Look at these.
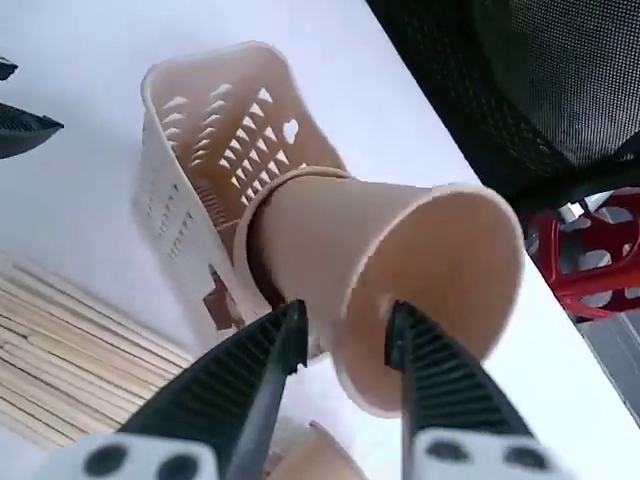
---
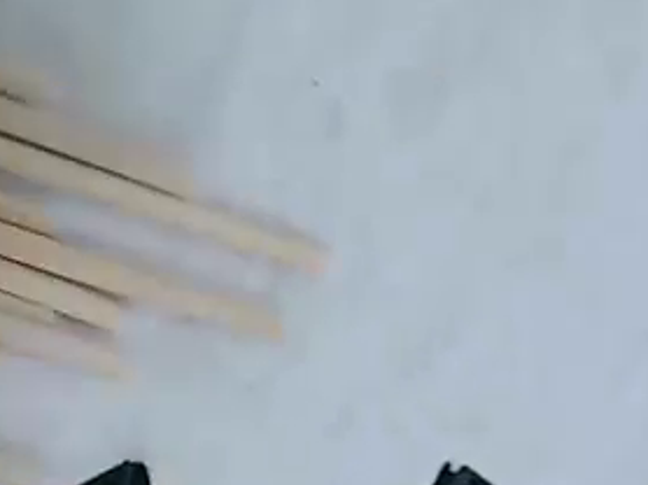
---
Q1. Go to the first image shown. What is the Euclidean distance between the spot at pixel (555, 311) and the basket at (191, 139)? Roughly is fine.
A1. 407 millimetres

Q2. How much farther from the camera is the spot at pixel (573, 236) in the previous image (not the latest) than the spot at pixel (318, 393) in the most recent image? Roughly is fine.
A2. 1056 millimetres

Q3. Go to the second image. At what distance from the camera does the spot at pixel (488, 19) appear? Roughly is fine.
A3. 219 millimetres

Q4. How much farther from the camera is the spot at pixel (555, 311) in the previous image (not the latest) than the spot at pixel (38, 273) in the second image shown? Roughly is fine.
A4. 299 millimetres

